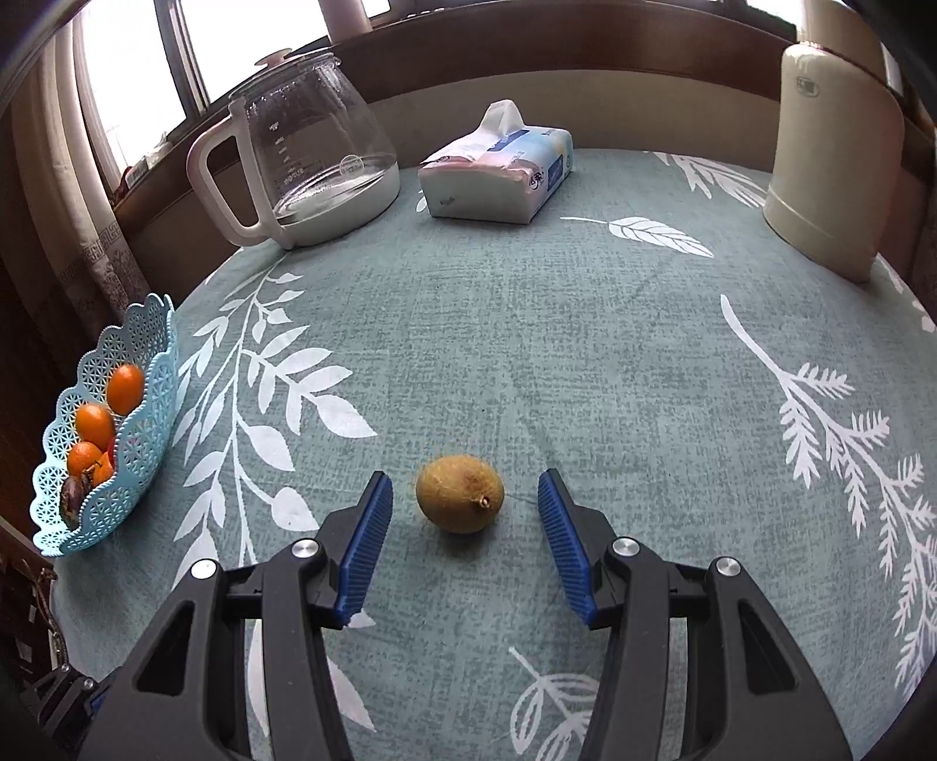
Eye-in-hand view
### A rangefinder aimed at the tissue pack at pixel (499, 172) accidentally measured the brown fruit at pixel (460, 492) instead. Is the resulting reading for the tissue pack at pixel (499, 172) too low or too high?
Too low

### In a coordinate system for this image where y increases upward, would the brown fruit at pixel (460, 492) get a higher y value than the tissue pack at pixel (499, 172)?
No

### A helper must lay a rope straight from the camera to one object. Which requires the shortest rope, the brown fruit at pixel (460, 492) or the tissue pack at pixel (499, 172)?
The brown fruit

